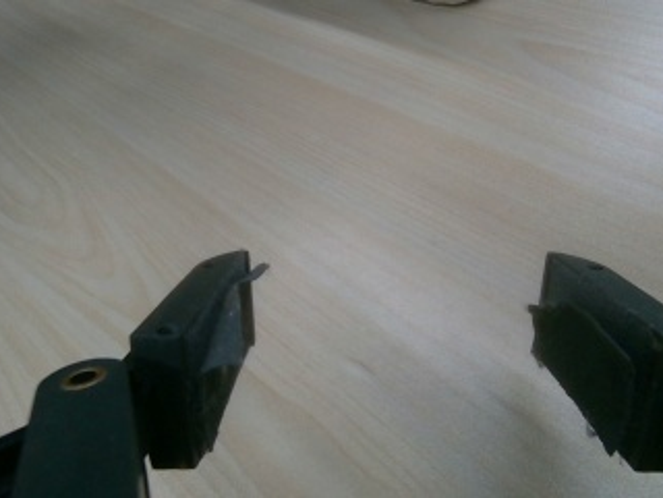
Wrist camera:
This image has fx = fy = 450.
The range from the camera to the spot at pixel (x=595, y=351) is 76 millimeters.
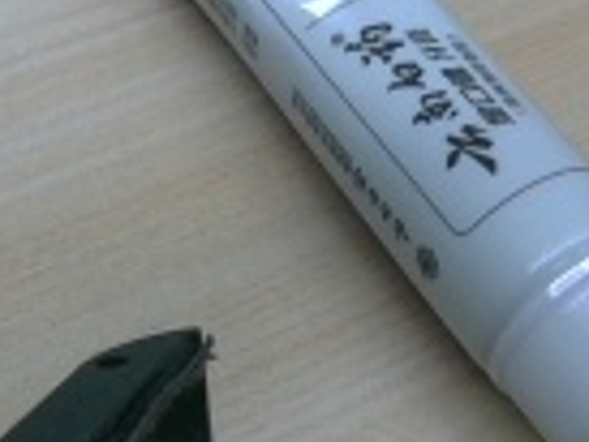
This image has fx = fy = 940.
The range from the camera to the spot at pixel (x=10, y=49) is 179 millimeters.
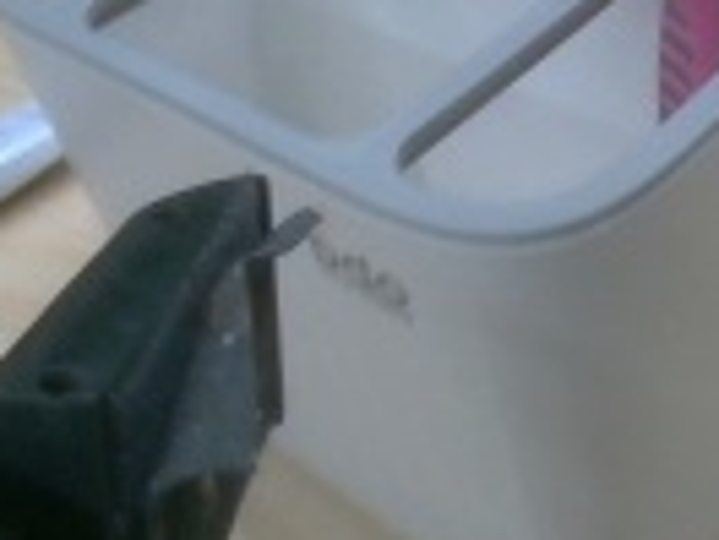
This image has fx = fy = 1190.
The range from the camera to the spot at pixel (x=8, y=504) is 73 millimeters.
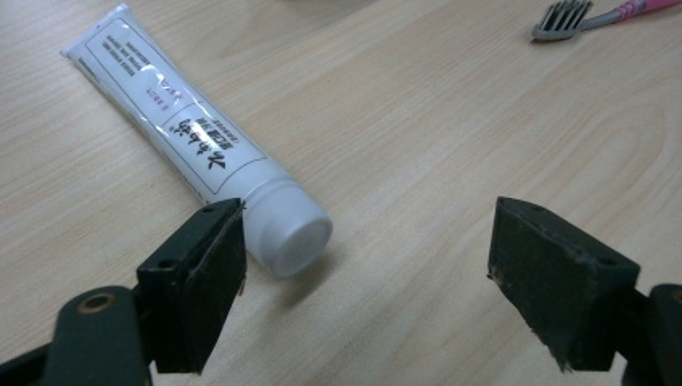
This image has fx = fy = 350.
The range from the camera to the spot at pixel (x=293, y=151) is 159 millimeters.
